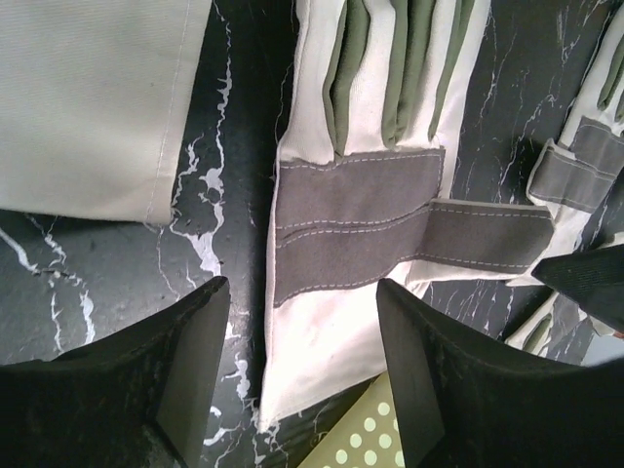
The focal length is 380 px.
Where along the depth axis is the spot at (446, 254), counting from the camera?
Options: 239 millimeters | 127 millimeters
239 millimeters
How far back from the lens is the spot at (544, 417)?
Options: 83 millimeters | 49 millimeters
49 millimeters
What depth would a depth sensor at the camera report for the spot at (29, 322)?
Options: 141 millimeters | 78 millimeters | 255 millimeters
141 millimeters
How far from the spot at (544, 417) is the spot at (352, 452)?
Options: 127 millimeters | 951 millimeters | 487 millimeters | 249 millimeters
249 millimeters
